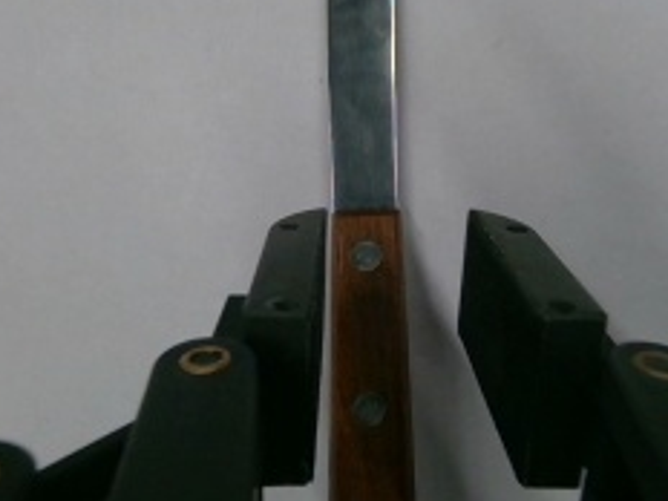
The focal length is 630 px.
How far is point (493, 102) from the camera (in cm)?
12.9
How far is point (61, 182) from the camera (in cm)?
13.4
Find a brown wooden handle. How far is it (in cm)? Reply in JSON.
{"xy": [369, 364], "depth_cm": 9.1}
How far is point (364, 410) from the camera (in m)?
0.089
